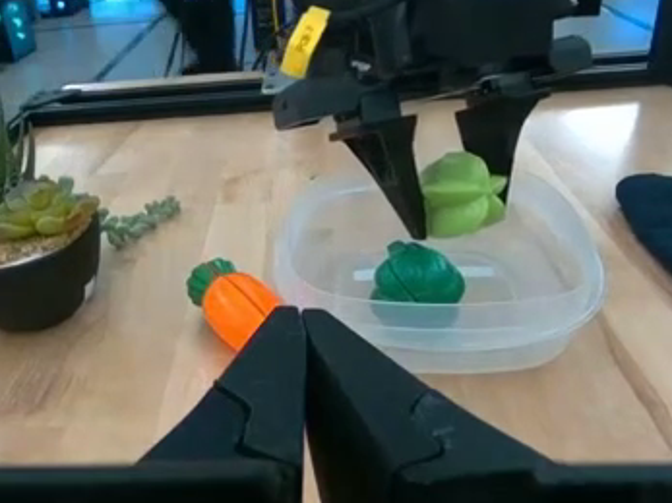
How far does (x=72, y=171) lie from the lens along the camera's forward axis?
0.597m

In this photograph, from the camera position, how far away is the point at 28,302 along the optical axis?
0.352 metres

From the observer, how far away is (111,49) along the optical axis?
426.7 cm

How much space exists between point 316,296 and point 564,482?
28.8cm

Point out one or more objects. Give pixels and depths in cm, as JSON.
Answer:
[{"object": "orange carrot", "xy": [237, 304], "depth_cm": 34.1}]

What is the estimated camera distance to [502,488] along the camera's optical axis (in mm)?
43

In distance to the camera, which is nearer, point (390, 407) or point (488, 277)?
point (390, 407)

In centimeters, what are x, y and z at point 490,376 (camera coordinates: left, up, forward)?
(-7.8, -6.4, 33.7)

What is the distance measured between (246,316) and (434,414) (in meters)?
0.271

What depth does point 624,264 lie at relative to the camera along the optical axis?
0.423 metres

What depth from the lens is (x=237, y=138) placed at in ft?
2.125

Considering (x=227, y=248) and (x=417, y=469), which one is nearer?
(x=417, y=469)

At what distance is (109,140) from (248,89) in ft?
0.588

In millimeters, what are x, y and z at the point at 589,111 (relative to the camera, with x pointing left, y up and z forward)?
(-253, 143, 668)

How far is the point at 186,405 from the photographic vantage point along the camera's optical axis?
1.051 feet

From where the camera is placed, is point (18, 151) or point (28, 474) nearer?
point (28, 474)

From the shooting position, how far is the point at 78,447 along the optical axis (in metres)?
0.296

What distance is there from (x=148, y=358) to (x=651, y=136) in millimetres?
495
